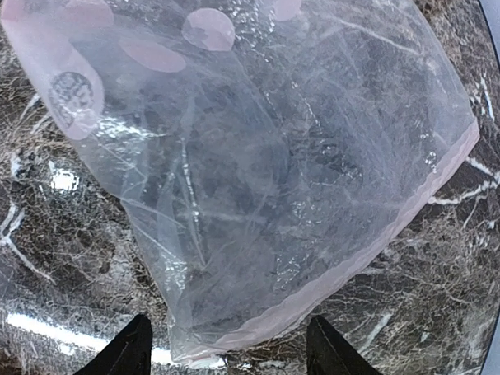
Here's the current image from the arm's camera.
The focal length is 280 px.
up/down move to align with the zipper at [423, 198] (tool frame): 0.013 m up
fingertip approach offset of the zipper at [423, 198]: 0.076 m
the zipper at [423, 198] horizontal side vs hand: Right
